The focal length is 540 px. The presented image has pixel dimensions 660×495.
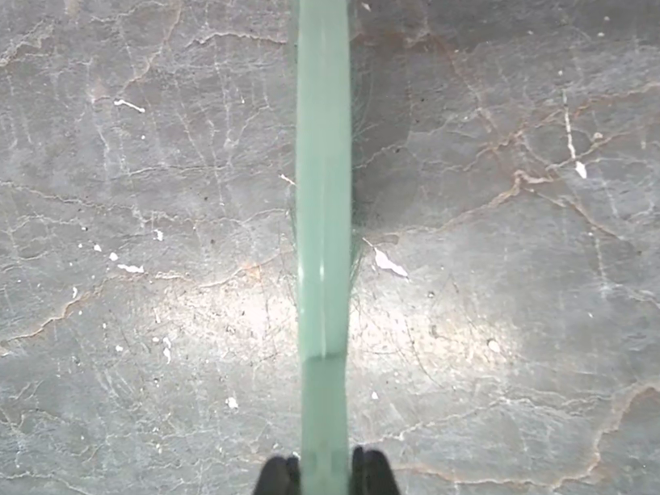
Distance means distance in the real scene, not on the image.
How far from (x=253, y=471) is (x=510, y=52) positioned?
0.218 metres

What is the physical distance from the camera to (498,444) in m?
0.251

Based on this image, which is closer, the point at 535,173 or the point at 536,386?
the point at 535,173

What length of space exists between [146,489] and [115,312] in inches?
3.63

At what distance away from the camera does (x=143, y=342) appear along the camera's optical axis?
27.6 centimetres

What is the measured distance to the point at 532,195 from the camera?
21.6 centimetres

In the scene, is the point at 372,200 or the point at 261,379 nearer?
the point at 372,200

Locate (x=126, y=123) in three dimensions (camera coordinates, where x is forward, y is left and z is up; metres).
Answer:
(0.244, 0.094, 0.054)

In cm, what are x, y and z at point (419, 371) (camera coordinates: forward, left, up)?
(24.8, -3.9, -5.0)

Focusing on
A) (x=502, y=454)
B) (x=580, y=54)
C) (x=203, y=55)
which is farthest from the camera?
(x=502, y=454)

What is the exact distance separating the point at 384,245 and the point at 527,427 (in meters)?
0.096

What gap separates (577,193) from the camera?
0.213 m

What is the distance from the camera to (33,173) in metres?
0.262

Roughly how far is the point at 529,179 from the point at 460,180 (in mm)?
27

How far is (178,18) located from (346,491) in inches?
7.81

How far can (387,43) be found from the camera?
21.0 centimetres

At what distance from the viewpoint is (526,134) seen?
21.0 cm

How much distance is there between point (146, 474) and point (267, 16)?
8.91 inches

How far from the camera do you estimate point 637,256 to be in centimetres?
21.5

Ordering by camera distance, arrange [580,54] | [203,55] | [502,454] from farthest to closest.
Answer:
[502,454], [203,55], [580,54]

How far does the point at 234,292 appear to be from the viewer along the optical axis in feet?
0.842

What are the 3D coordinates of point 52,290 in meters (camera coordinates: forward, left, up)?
(0.279, 0.141, -0.019)

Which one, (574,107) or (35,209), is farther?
(35,209)
